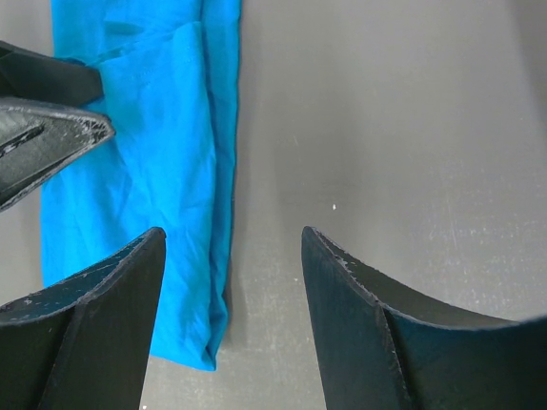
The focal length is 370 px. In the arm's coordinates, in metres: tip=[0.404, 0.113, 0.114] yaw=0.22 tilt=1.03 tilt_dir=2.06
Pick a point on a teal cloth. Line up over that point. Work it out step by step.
Teal cloth: at (150, 18)
Spot straight below the gripper: (295, 230)
Offset right in the image ≈ -0.098 m
Offset up in the image ≈ 0.149 m
Image right, in the arm's axes = (cos(yaw), sin(yaw)) = (cos(0.22), sin(0.22)) = (0.976, 0.218)
Image up, in the arm's axes = (-sin(yaw), cos(yaw)) = (-0.218, 0.976)
Move = offset right × image right + offset up × image up = -0.098 × (0.976, 0.218) + 0.149 × (-0.218, 0.976) = (-0.128, 0.124) m
Goal = tip + move = (0.404, 0.113) + (-0.128, 0.124) = (0.276, 0.237) m
Distance to move = √((-0.128)² + 0.124²) = 0.178 m
Lined up before the move (within 0.02 m)? 0.178 ≥ 0.02, so no
